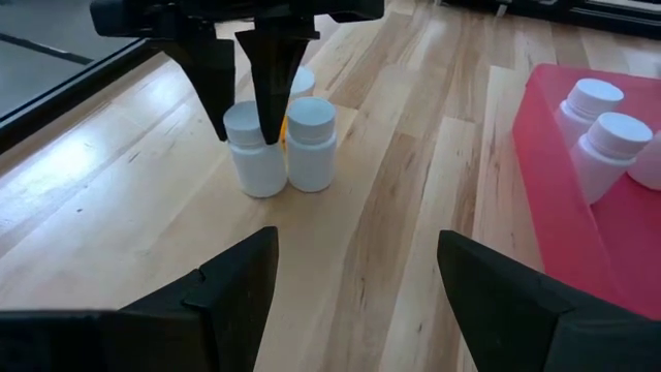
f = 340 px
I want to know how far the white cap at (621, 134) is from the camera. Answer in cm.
Its depth is about 24.2 cm.

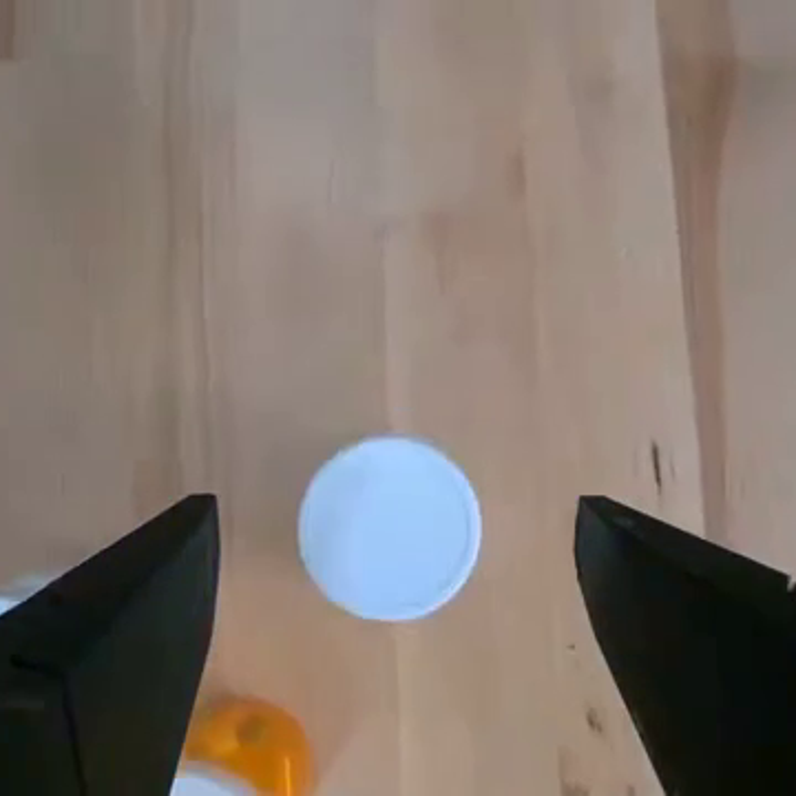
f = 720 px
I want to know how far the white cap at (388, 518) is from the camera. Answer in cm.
Its depth is about 13.6 cm.

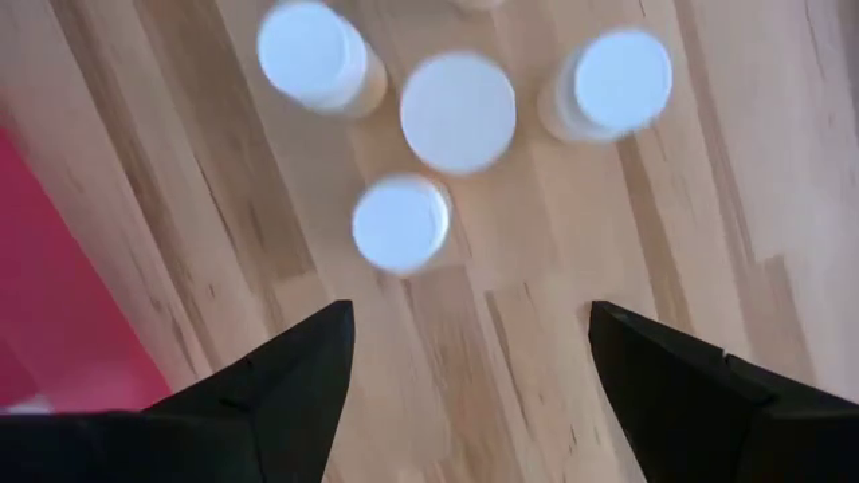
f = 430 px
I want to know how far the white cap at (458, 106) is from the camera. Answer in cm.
Its depth is about 16.6 cm.

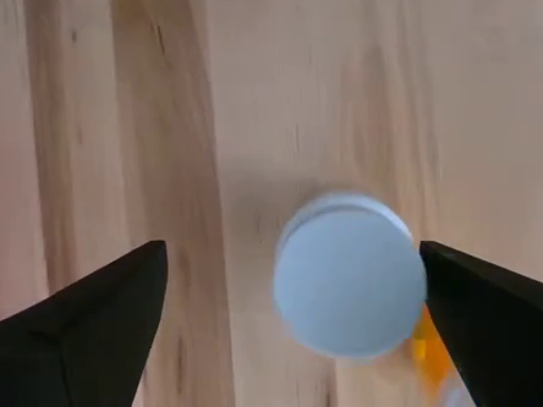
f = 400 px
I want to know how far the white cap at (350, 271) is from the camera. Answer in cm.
Its depth is about 9.0 cm.

